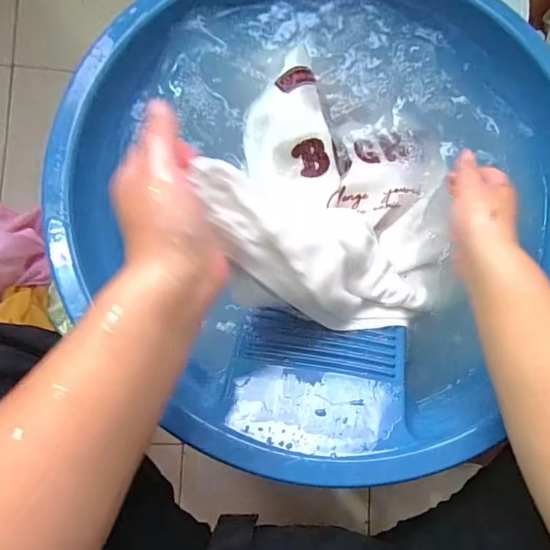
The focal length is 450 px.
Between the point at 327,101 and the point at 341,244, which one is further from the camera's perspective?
the point at 327,101

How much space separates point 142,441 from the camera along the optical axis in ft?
0.882

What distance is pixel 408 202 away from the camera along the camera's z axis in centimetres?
45.0

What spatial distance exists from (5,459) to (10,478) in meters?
0.011

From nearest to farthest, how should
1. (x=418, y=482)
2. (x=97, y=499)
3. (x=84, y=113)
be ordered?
1. (x=97, y=499)
2. (x=84, y=113)
3. (x=418, y=482)

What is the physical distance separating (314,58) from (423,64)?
0.368ft

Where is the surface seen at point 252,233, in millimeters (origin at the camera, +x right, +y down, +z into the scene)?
(-14, -27, 317)

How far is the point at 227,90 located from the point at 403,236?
0.220m

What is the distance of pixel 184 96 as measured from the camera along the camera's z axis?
0.460 metres

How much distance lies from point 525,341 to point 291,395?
0.190m

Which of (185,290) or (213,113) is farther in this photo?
(213,113)

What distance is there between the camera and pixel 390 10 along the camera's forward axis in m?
0.477

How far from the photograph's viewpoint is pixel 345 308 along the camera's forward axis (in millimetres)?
395

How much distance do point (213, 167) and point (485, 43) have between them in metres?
0.339

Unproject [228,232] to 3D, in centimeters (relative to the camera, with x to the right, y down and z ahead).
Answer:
(-2.9, -2.6, 30.7)

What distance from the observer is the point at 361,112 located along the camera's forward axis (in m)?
0.460

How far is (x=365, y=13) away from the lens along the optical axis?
1.572 ft

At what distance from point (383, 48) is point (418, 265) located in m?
0.226

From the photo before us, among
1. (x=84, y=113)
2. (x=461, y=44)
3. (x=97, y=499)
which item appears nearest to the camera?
(x=97, y=499)

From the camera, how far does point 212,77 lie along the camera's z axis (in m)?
0.463

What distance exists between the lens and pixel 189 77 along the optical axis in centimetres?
46.2

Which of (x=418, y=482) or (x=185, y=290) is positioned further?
(x=418, y=482)

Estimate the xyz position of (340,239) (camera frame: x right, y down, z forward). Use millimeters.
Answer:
(57, -29, 379)
